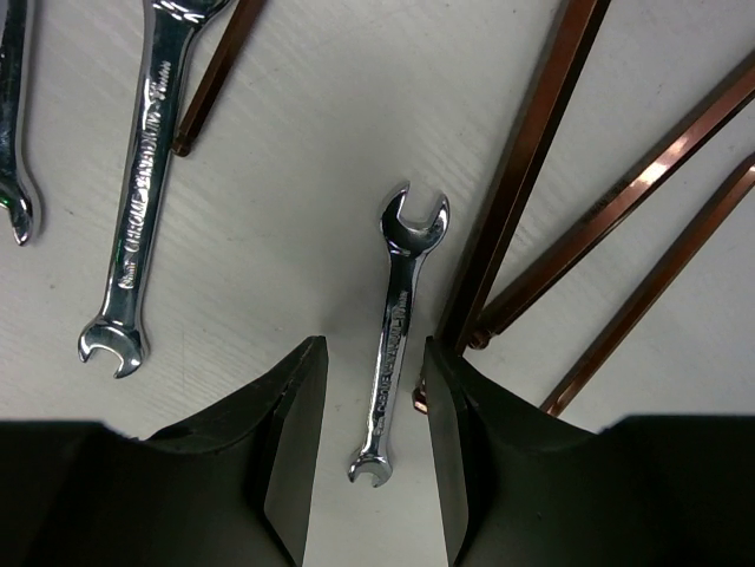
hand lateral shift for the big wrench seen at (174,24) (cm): 4.8 left
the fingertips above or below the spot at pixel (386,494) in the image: above
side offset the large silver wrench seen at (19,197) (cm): 9.7 left
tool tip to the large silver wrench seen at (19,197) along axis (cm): 1.6
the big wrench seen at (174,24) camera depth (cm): 11.0
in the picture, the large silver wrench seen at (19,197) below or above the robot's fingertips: above
